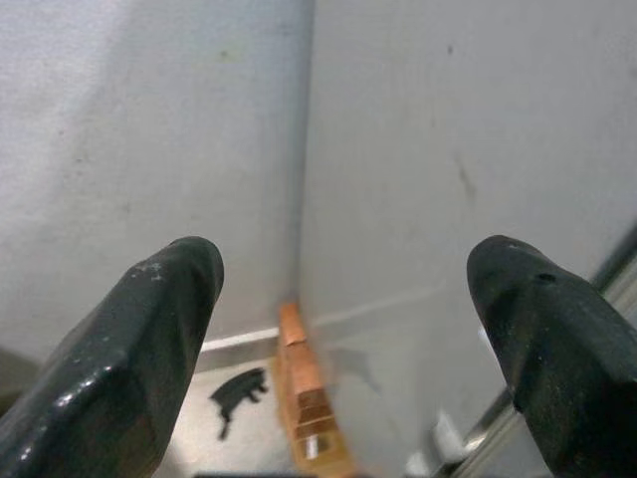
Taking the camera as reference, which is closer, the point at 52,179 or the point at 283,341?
the point at 52,179

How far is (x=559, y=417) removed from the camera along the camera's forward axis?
68 mm

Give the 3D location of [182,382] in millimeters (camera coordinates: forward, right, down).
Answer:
(78, -27, 28)

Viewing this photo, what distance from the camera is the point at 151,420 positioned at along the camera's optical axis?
0.07 meters

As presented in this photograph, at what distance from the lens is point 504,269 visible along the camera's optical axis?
86 mm

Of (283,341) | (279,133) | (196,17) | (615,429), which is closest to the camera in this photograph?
(615,429)

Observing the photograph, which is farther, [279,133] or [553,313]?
[279,133]

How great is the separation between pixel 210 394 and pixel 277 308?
0.24m

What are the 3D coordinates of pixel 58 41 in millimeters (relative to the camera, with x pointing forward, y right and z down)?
(446, -292, -222)

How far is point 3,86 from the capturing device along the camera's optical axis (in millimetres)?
456

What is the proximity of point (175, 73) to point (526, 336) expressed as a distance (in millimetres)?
530

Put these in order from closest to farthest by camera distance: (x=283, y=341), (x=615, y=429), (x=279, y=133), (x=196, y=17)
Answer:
1. (x=615, y=429)
2. (x=196, y=17)
3. (x=279, y=133)
4. (x=283, y=341)

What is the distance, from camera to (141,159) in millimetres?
558

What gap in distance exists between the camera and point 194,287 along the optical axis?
3.23 inches

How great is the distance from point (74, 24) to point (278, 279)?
51.9cm

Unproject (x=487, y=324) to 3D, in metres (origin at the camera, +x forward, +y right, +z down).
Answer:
(0.091, 0.038, 0.019)

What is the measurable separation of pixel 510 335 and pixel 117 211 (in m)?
0.62

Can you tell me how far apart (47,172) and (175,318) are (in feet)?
1.90

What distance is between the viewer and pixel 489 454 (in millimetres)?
264

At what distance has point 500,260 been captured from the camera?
0.09m

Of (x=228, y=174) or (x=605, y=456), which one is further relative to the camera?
(x=228, y=174)

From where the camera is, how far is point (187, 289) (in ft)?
0.26

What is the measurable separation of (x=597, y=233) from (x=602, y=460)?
129 mm
